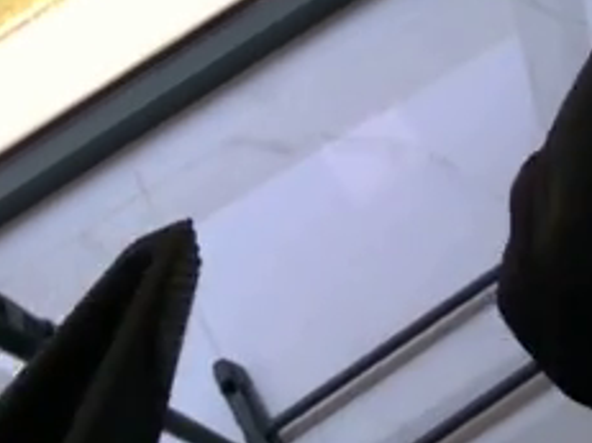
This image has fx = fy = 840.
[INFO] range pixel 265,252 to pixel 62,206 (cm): 31
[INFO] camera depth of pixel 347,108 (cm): 107
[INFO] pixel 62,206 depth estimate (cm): 116
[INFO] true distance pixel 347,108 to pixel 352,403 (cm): 38
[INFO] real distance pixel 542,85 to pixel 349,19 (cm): 28
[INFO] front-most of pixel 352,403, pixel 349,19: pixel 352,403
